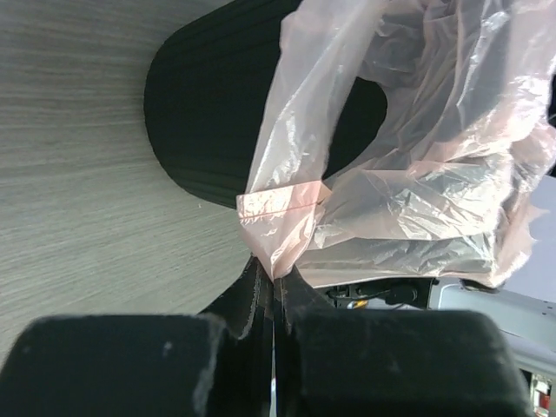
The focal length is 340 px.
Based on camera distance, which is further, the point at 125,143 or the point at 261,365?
the point at 125,143

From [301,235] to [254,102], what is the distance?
11.6 cm

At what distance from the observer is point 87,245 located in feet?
0.91

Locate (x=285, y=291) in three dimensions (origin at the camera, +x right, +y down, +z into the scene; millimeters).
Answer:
(2, 22, 92)

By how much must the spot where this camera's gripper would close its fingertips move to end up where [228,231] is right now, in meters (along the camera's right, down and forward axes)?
(-0.056, 0.006, 0.249)

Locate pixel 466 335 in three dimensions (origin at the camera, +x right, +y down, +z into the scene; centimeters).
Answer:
(1.8, 1.2, 3.3)

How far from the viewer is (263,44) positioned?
210 millimetres

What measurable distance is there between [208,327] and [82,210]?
28.2cm

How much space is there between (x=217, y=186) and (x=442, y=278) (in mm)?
442

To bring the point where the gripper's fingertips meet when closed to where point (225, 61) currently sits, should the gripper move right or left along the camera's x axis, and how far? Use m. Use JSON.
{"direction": "left", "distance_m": 0.033}

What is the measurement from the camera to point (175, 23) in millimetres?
313

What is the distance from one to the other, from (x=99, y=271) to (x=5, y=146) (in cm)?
11.7

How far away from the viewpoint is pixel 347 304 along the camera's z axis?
0.65 meters

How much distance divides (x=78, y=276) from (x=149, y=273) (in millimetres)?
64

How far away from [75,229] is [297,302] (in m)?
0.25

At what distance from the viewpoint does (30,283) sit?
25.0 cm

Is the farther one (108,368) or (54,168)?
(54,168)

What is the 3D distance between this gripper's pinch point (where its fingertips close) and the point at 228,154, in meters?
0.11

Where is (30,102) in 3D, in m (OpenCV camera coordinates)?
(-0.174, -0.075, 0.236)

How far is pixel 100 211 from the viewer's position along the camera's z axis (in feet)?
0.93

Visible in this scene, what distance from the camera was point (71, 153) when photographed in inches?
10.24

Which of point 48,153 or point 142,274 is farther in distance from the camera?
point 142,274

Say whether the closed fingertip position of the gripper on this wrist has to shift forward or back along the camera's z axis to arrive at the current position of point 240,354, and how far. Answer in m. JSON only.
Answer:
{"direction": "back", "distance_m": 0.103}

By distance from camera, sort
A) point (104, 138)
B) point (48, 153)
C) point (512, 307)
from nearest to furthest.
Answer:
point (48, 153) → point (104, 138) → point (512, 307)

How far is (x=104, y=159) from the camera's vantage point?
280 millimetres

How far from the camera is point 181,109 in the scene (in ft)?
0.87

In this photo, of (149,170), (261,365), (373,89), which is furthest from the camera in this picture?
(149,170)
